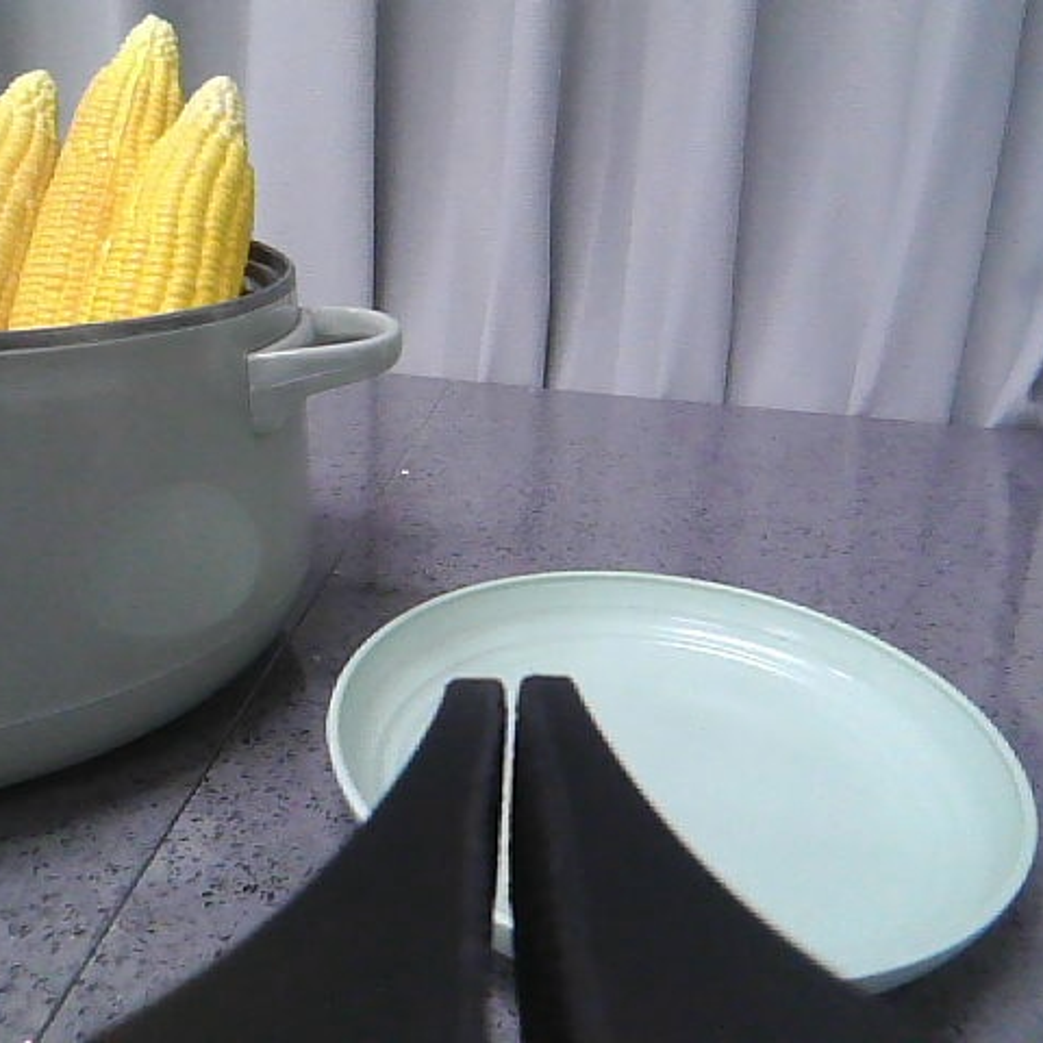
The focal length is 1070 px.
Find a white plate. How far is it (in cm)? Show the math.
Location: (846, 792)
Endpoints: (369, 641), (1028, 863)
Apparent span = √((1028 − 369)² + (863 − 641)²) = 695 px
Real span ≈ 19.6 cm
Distance = focal length × real span ÷ apparent span = 1070 × 19.6 ÷ 695 = 30.2 cm
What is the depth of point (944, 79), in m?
0.67
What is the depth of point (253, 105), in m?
0.73
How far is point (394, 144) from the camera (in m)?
0.73
